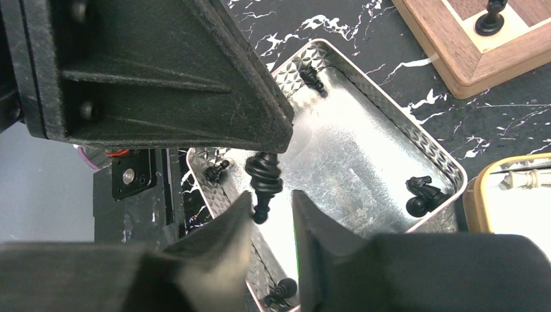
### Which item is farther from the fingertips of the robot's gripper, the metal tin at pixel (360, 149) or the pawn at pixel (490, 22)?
pawn

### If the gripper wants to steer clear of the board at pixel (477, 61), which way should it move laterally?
left

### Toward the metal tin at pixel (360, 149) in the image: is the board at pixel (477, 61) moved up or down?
down

